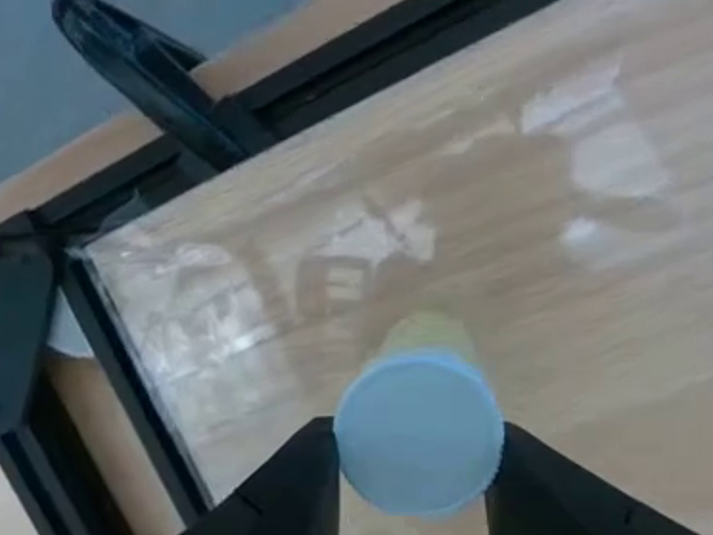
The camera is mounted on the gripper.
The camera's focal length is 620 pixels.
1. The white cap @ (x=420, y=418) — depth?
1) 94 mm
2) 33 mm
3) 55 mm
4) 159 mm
1)
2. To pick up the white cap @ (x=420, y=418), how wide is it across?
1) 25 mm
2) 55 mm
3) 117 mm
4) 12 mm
1)
